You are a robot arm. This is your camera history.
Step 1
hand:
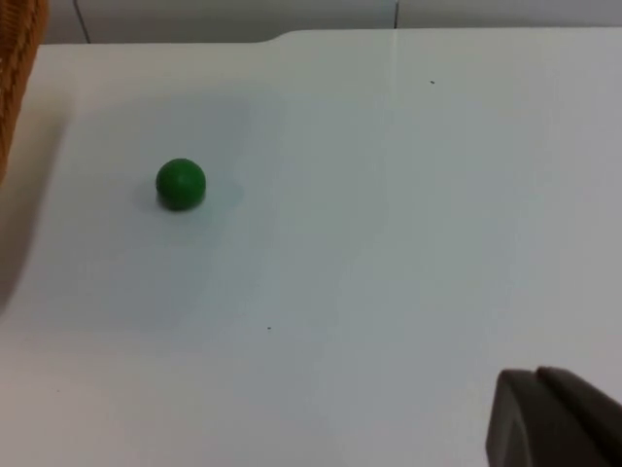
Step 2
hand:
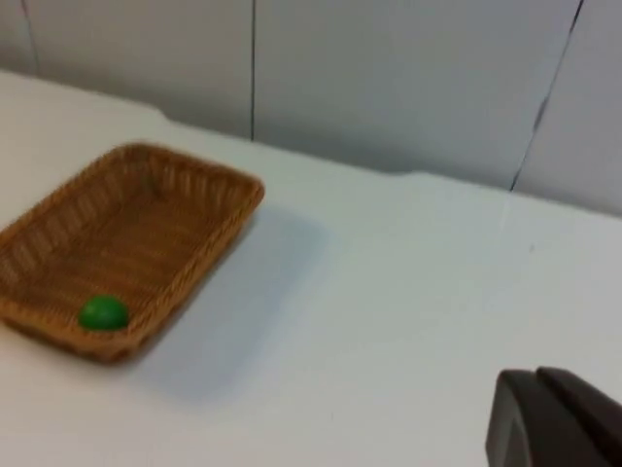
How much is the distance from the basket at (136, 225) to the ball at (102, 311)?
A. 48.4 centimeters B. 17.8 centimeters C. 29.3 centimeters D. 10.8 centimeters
B
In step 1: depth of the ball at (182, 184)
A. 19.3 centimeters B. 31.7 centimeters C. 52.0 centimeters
C
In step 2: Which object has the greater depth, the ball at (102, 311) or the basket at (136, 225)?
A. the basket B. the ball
A
